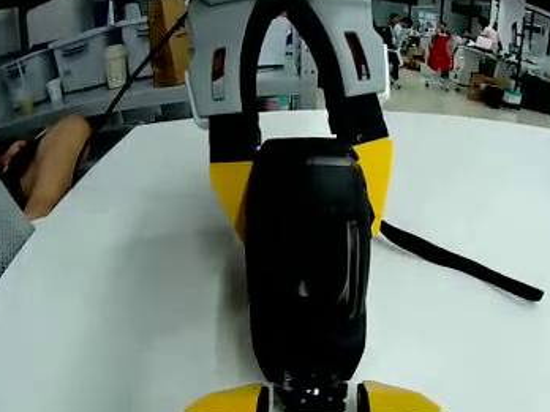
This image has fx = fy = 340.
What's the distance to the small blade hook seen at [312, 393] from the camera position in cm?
Approximately 11.0 cm.
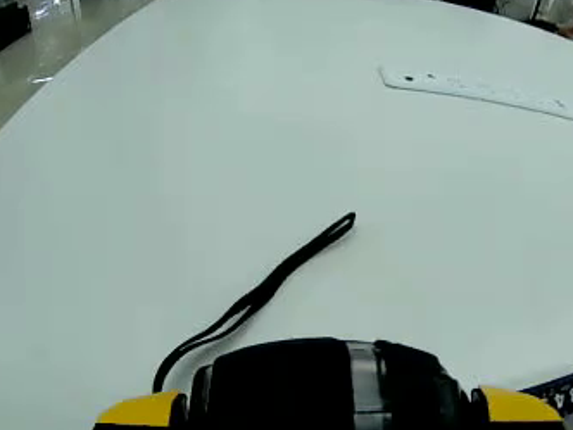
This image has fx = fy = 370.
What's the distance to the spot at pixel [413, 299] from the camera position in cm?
Approximately 19.0 cm.
